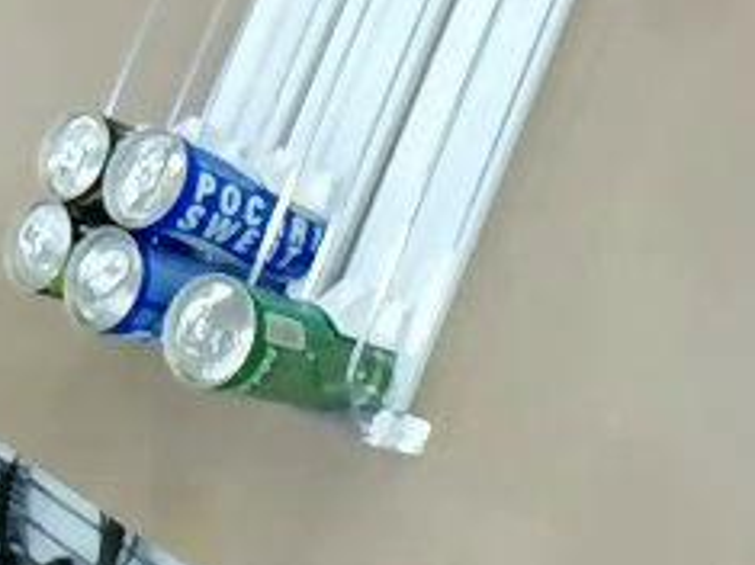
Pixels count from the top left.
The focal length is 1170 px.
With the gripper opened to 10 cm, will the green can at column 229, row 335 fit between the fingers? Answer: yep
